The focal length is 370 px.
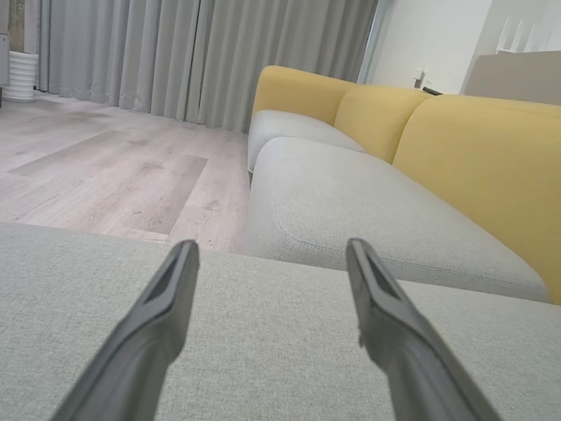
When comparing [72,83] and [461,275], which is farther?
[72,83]

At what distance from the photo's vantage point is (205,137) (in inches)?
116.81

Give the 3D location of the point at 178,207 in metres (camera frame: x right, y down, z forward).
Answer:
(-0.418, -0.014, 1.499)

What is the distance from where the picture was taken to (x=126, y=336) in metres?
0.070

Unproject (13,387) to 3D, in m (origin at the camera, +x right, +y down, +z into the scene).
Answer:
(-0.156, 0.104, 0.204)

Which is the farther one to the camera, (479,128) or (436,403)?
(479,128)

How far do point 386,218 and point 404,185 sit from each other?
42.5cm

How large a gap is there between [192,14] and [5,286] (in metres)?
3.539

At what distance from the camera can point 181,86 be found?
11.408 feet

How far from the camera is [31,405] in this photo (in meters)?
0.196

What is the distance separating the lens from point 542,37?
1713 millimetres

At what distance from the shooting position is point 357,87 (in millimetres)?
2627

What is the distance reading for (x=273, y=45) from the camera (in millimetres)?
3432

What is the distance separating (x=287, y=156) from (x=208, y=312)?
0.920 meters

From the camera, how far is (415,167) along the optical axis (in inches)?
57.65

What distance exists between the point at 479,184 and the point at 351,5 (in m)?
2.916

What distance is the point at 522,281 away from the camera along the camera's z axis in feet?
2.229

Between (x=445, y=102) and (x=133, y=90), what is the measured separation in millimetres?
2938

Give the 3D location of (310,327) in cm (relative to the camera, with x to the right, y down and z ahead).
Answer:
(2.6, 10.1, 31.7)

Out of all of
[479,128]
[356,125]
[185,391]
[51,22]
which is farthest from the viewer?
[51,22]

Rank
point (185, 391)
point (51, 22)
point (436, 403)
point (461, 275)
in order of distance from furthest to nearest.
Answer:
point (51, 22) → point (461, 275) → point (185, 391) → point (436, 403)

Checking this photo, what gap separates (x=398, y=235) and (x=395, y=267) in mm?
73

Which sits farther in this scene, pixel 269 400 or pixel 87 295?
pixel 87 295
